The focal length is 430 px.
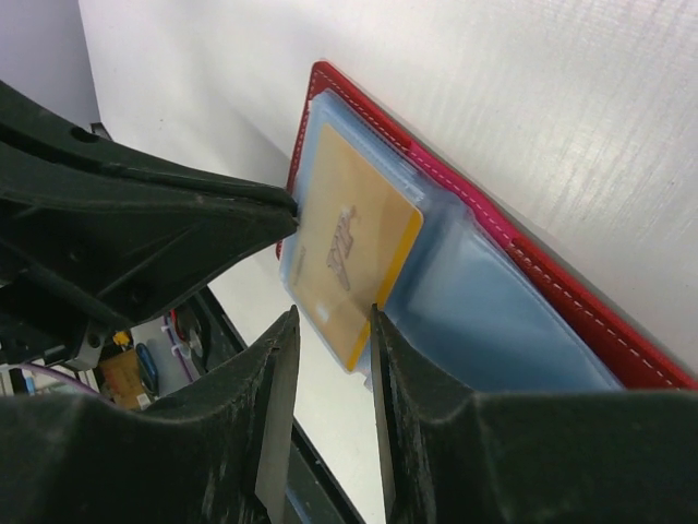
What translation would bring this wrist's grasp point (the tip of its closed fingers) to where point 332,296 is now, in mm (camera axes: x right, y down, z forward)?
(-2, -7, 24)

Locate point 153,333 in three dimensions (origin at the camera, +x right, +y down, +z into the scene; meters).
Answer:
(-0.314, 0.109, 0.673)

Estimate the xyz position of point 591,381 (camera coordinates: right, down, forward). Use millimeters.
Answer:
(58, 28, 102)

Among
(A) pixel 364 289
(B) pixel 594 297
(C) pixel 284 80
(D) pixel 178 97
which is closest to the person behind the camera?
(B) pixel 594 297

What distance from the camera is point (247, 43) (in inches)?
7.85

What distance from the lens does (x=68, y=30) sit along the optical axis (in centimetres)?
50.4

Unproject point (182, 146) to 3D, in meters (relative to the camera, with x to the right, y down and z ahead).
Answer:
(-0.124, -0.086, 0.312)

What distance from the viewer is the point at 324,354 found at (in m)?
0.22

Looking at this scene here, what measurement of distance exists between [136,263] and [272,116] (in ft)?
0.29

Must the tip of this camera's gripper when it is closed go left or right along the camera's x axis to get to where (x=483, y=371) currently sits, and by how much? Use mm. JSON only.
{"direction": "right", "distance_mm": 45}

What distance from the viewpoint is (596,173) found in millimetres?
94

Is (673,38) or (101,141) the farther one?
(101,141)

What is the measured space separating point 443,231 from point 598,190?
41 millimetres

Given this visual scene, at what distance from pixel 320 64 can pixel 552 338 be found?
0.12 m

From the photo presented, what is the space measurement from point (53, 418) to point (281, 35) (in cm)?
17.7

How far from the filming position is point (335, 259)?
16.4cm

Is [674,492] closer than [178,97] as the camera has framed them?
Yes

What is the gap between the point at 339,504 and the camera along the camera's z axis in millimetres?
272

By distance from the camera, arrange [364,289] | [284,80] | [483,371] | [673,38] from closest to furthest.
[673,38]
[483,371]
[364,289]
[284,80]

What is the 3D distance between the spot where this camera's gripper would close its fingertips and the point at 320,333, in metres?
0.04

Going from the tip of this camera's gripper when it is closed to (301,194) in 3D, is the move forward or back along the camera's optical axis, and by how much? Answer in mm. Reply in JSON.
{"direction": "forward", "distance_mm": 23}

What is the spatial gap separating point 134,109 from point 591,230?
0.41 meters

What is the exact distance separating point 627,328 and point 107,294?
171 mm

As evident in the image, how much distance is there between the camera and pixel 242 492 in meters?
0.07

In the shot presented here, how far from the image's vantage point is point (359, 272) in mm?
154

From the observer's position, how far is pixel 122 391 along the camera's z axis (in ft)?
7.35
